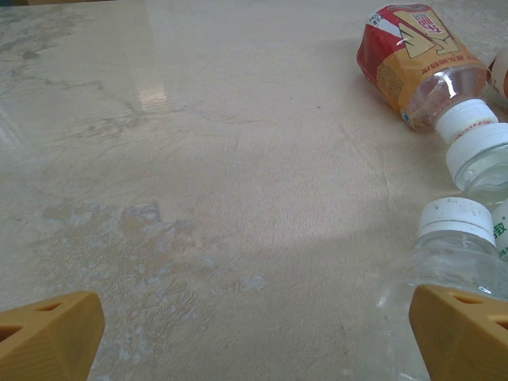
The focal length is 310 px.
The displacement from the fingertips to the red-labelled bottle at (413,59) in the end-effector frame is 4.4 inches to the right, 2.3 inches up and 6.4 inches forward.
